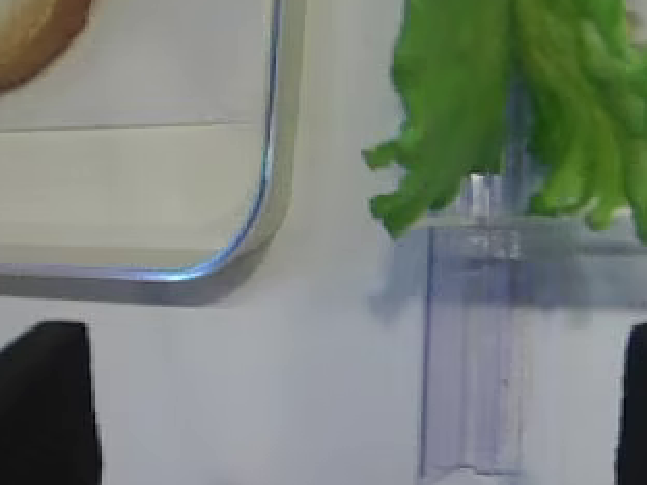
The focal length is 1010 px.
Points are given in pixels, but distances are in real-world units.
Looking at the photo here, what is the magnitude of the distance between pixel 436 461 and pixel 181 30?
155mm

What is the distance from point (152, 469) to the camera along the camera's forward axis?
310 mm

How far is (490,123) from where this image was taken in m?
0.23

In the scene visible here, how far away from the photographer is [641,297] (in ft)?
0.80

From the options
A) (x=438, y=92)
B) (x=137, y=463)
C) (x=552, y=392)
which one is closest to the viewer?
(x=438, y=92)

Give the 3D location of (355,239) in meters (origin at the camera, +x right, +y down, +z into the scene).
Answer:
(0.009, -0.001, 0.285)

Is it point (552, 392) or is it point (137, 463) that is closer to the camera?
point (552, 392)

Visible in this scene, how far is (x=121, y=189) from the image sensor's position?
326mm

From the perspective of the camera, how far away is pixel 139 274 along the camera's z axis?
288 millimetres

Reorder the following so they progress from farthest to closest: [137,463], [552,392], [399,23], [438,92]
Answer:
[137,463], [399,23], [552,392], [438,92]

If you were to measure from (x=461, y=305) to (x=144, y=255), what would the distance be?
9.8 cm

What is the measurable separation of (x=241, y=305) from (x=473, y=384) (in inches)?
2.98

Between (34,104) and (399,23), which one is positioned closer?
(399,23)

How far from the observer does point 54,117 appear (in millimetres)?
343

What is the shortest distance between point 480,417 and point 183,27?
153mm

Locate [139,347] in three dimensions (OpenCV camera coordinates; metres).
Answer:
(-0.056, 0.032, 0.318)

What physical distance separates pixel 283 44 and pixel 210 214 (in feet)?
0.18

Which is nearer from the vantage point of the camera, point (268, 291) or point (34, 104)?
point (268, 291)

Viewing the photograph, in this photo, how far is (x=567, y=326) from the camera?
0.25 metres

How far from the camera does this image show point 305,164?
296 mm

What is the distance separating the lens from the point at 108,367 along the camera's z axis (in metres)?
0.32

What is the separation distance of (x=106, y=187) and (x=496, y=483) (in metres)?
0.15

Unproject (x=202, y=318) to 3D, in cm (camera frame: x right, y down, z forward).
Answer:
(-3.6, 2.2, 30.8)
